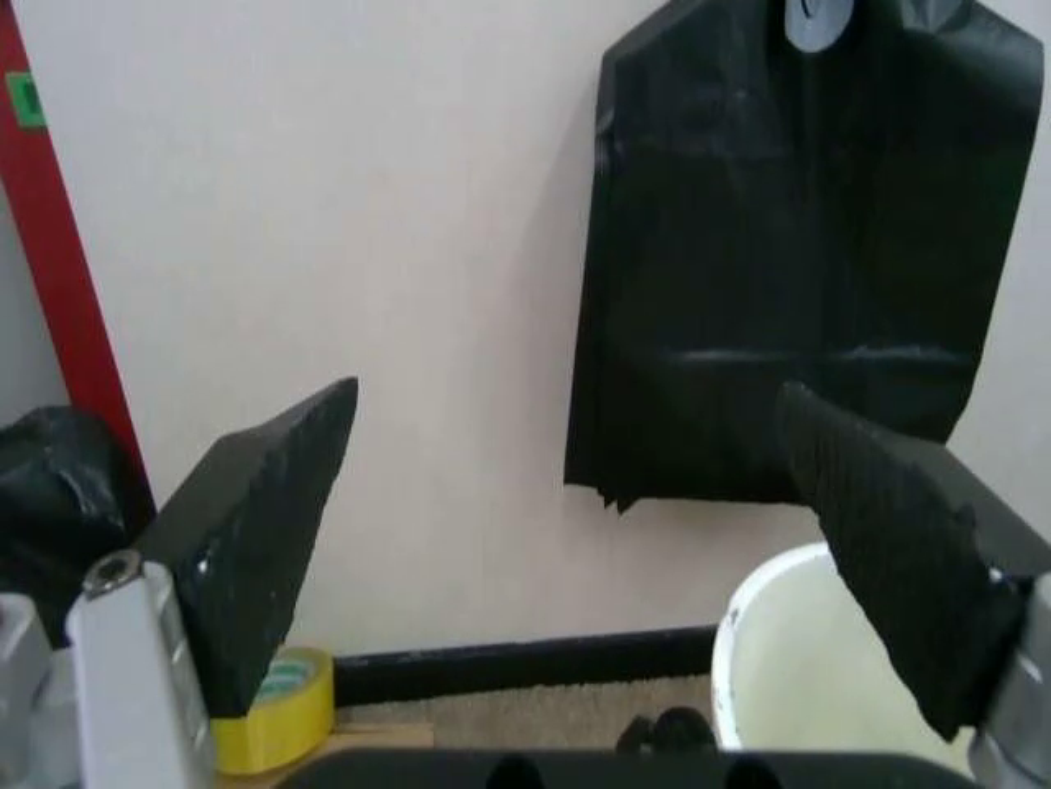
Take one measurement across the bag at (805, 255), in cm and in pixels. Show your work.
Real span ≈ 31.3 cm
Edges: (587, 236), (1001, 273)
Span in pixels = √((1001 − 587)² + (273 − 236)²) = 416 px
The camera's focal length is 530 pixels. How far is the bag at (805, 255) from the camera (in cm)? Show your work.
Distance = focal length × real span / span in pixels = 530 × 31.3 / 416 = 39.9 cm
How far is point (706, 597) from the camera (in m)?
0.618
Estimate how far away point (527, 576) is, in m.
0.593
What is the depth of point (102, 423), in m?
0.645
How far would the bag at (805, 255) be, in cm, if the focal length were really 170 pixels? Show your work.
Distance = focal length × real span / span in pixels = 170 × 31.3 / 416 = 12.8 cm
